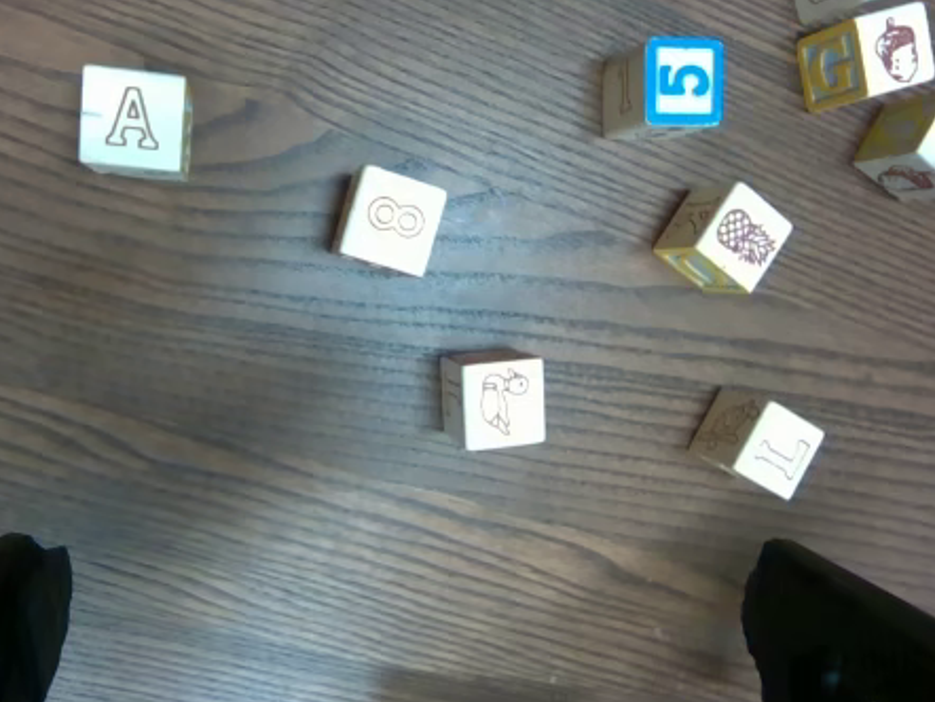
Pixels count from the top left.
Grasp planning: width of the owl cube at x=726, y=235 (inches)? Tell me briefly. In reality, the owl cube at x=726, y=235 is 1.5 in wide.
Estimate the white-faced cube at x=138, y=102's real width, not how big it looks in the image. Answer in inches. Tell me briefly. The width of the white-faced cube at x=138, y=102 is 1.3 in.
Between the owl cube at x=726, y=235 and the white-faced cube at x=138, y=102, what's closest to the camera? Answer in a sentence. In the depth comparison of the owl cube at x=726, y=235 and the white-faced cube at x=138, y=102, the closer one is the white-faced cube.
